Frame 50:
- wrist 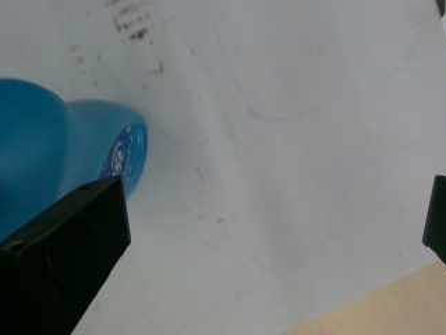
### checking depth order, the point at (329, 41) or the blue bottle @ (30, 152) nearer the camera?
The blue bottle @ (30, 152).

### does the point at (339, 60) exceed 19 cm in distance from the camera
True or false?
True.

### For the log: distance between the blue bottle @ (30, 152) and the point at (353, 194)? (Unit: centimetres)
Approximately 25.8 cm.

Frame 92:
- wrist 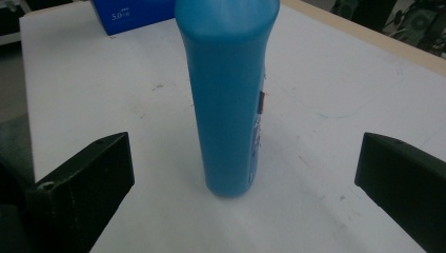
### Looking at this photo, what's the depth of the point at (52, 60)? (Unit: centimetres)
Approximately 37.6 cm.

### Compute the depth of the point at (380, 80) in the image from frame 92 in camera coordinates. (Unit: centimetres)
Approximately 31.3 cm.

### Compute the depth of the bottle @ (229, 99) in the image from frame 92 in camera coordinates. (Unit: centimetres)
Approximately 12.2 cm.

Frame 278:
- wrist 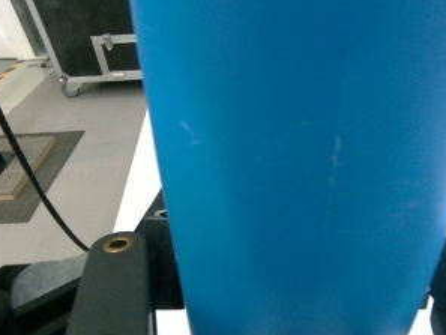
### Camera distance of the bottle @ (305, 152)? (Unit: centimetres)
Approximately 4.6 cm.

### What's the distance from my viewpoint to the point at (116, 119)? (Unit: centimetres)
Approximately 186.6 cm.

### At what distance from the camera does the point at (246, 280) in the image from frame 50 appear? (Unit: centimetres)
Approximately 28.8 cm.

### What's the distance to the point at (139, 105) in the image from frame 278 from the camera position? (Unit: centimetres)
Approximately 197.4 cm.

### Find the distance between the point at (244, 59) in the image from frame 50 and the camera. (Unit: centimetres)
Approximately 26.5 cm.

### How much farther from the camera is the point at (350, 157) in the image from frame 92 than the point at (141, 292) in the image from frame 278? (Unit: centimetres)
16.9 cm.

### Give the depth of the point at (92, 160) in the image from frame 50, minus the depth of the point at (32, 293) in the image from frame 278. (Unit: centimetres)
-19.9 cm.

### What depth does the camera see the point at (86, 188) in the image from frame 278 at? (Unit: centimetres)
Approximately 142.2 cm.

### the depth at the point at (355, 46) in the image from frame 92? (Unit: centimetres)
Approximately 37.2 cm.

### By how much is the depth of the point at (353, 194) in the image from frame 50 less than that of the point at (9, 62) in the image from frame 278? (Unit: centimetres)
239.5 cm.

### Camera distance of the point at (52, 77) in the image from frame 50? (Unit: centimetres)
Approximately 26.5 cm.

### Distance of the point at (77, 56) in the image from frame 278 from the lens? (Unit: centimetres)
Approximately 198.3 cm.

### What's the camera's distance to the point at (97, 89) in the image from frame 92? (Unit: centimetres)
Approximately 32.1 cm.

